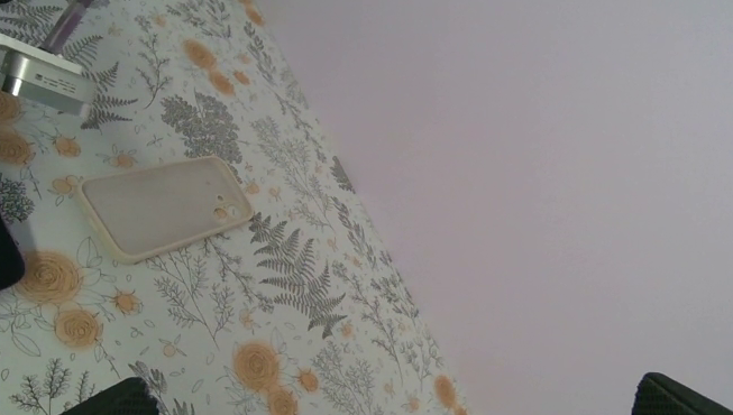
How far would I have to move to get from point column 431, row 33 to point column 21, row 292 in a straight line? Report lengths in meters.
approximately 0.473 m
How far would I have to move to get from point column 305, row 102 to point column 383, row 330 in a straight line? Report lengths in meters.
approximately 0.332 m
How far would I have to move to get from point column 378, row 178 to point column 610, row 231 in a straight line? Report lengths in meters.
approximately 0.289 m
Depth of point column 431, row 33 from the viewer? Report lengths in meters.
approximately 0.575 m
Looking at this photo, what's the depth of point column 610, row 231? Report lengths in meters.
approximately 0.484 m
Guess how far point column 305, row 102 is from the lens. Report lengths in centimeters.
approximately 68.4 cm
